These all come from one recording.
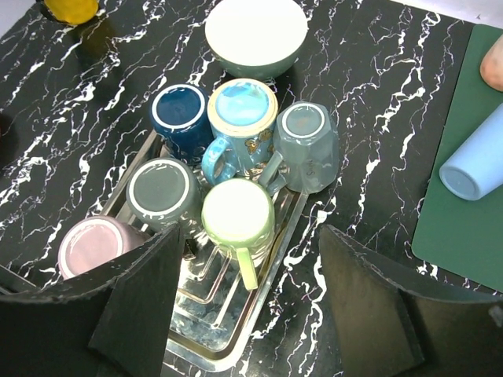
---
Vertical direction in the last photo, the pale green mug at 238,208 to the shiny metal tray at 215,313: down.
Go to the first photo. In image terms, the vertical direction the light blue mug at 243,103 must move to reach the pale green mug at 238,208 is down.
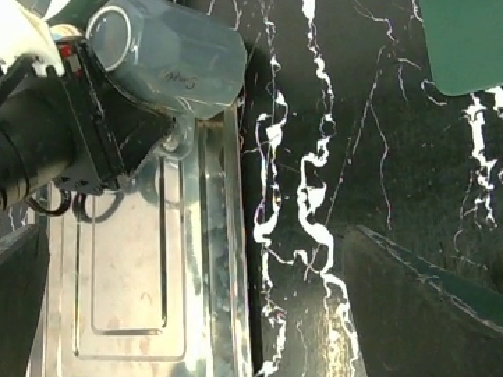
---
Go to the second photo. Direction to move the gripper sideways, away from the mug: right.
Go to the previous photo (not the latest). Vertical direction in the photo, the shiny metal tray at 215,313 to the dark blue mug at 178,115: up.
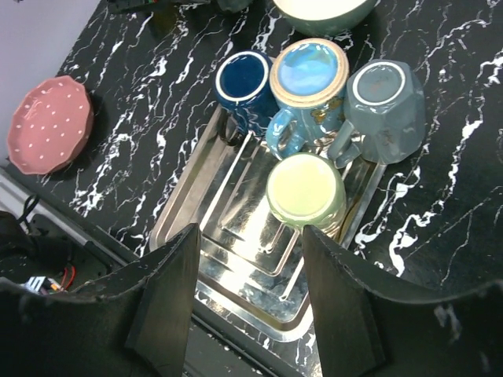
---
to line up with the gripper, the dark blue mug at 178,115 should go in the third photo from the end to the right.
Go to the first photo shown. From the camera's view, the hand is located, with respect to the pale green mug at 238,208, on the right.
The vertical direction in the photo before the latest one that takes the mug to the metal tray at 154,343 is down.
